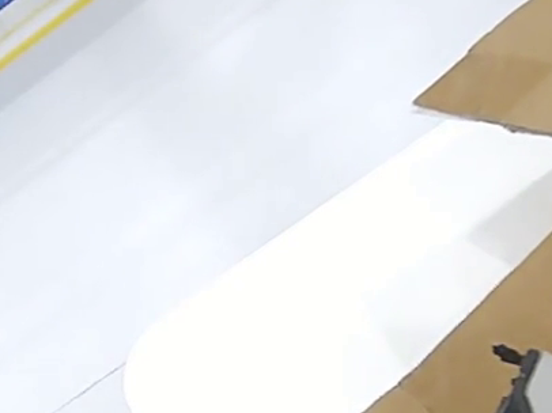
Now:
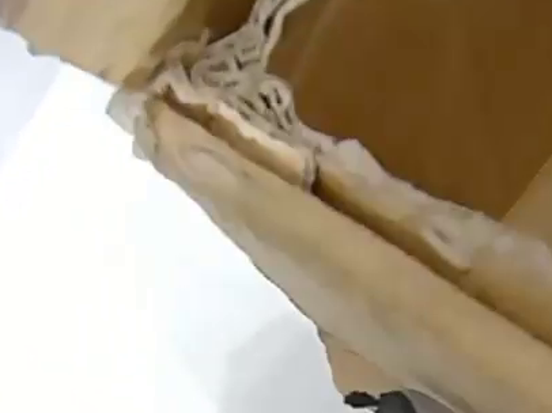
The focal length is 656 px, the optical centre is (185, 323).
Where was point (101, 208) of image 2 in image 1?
[414, 248]
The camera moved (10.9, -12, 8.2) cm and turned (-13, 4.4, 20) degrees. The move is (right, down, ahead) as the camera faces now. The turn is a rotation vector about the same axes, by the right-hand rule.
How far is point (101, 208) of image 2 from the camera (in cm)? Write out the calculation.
Same point in image 1: (414, 248)
Lens distortion: small
Without the rotation = (414, 248) rotated by (13, -4.4, -20) degrees = (305, 26)
Parallax in x = 305 − 101 = 204 px
Pixels from centre = 305 − 185 = 120 px
Depth = (focal length × move right − pixels from centre × move ahead) ÷ parallax = (656 × 10.9 − 120 × 8.2) ÷ 204 = (7150.4 − 984) ÷ 204 = 6166.4 ÷ 204 = 30.2 cm
